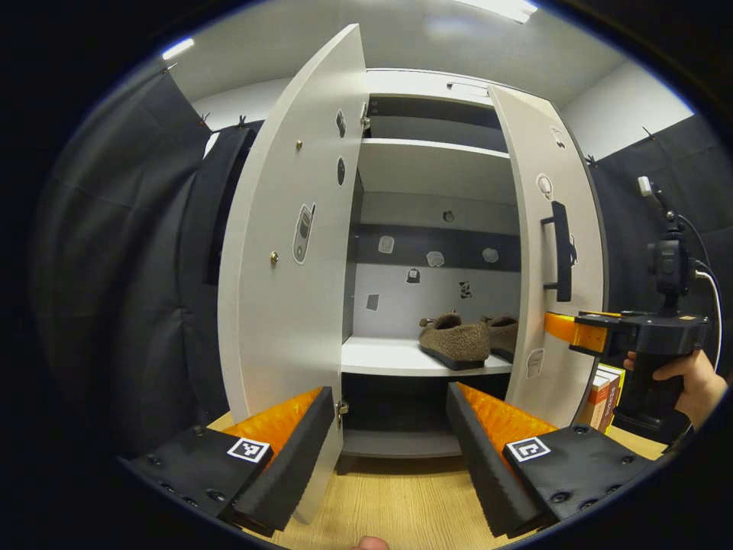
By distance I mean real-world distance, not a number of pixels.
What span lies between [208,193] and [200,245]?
24.7 cm

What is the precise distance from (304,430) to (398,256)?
0.596 m

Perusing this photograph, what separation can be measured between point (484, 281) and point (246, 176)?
66.6 cm

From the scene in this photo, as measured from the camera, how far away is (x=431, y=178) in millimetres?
547

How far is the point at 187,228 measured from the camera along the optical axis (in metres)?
0.771

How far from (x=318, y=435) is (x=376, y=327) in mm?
567

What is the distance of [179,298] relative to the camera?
761 millimetres

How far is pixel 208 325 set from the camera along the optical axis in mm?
789

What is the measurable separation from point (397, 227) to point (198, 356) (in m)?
0.951

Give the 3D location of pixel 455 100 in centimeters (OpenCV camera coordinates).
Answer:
(19.5, -47.0, 40.6)

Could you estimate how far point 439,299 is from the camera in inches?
25.71

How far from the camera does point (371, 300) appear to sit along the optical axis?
0.666 meters

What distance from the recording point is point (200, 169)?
2.646 feet

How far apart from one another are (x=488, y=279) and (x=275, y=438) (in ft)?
2.257

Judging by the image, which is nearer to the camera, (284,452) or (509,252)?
(284,452)

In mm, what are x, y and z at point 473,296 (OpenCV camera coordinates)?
(305, 68, 647)

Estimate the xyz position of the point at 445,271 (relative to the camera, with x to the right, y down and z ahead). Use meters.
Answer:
(0.218, -0.011, 0.650)

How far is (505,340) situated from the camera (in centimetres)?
38.0

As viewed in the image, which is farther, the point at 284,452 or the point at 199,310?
the point at 199,310

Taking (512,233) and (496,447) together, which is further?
(512,233)

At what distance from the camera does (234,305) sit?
0.401 feet
